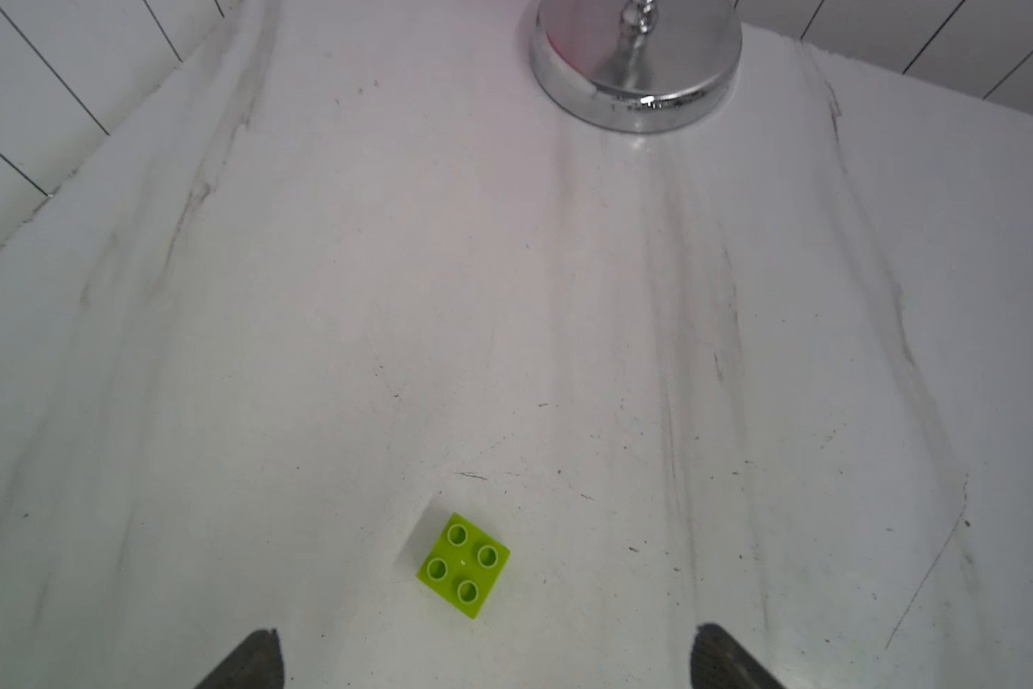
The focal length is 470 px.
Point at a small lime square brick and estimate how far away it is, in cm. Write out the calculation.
Pixel: (463, 564)
Endpoints: (434, 545), (493, 585)
Span in the image = sqrt((493 - 434)**2 + (585 - 545)**2) = 71 px
Physical span ~ 3.0 cm
Depth = focal length * physical span / span in the image = 470 * 3.0 / 71 = 19.9 cm
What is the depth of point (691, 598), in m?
0.22
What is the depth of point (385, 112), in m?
0.32
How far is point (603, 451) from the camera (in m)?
0.24
